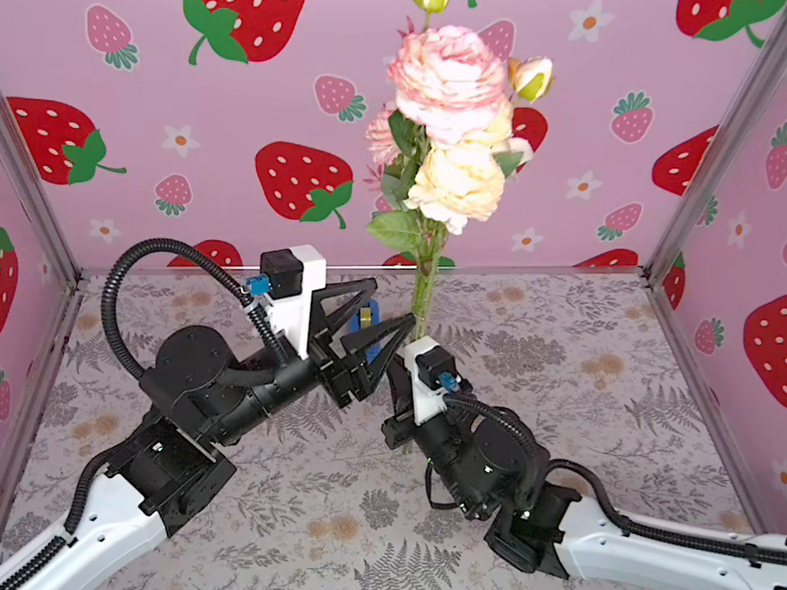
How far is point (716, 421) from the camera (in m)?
1.074
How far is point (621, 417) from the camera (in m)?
1.021
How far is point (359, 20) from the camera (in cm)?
90.0
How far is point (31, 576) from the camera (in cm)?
43.7
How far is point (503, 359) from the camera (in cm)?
110.2
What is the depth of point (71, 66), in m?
0.942
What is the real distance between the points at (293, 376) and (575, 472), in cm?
31.4
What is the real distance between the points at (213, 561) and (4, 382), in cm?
48.0
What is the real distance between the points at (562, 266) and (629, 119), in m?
0.335
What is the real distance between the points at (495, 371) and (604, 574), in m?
0.551
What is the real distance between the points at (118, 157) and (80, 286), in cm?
29.8
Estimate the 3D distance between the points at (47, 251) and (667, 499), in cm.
115.9
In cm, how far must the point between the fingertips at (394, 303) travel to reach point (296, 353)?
10.9
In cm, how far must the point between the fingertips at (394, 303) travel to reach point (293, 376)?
12.0
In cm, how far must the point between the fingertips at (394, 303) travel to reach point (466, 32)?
24.2
